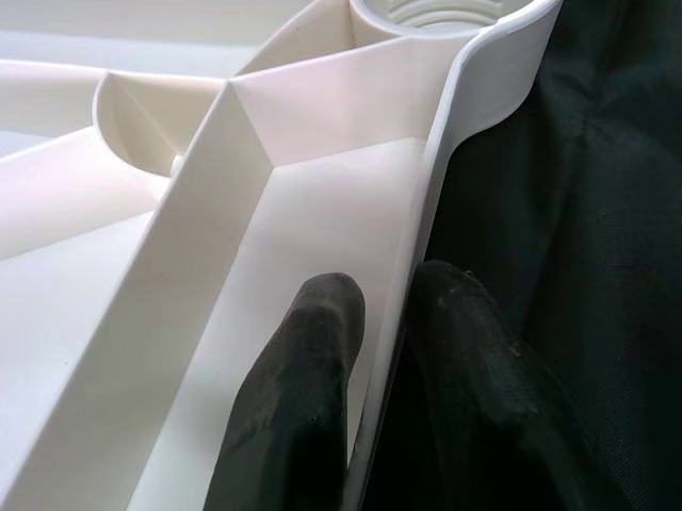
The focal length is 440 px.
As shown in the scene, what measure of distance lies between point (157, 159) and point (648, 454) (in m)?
0.168

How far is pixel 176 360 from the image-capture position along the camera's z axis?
126mm

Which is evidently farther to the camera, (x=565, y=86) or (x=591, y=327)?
(x=565, y=86)

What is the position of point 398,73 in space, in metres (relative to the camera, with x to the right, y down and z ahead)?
(0.016, -0.054, 0.128)

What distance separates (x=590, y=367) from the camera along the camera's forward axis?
3.96 inches

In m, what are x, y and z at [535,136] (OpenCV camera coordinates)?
(0.061, -0.038, 0.138)

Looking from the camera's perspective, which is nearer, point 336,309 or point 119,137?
point 336,309

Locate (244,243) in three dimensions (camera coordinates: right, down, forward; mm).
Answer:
(-36, -4, 152)

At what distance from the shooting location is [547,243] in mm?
120

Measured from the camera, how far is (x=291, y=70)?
13.6 cm

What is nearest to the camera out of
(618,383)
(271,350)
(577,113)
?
(271,350)

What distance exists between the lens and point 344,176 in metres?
0.156

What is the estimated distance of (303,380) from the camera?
61mm

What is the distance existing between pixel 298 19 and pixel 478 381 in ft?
0.531

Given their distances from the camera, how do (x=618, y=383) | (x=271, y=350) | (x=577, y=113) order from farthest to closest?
1. (x=577, y=113)
2. (x=618, y=383)
3. (x=271, y=350)

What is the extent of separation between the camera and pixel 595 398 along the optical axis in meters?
0.097

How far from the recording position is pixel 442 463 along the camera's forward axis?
6.7cm

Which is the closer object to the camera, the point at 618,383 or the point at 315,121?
the point at 618,383

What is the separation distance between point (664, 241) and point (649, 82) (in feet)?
0.191

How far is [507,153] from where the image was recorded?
13.9 centimetres

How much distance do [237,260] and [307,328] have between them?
8.6cm

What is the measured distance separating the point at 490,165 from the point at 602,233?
4.0 cm

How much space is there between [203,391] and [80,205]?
95 millimetres
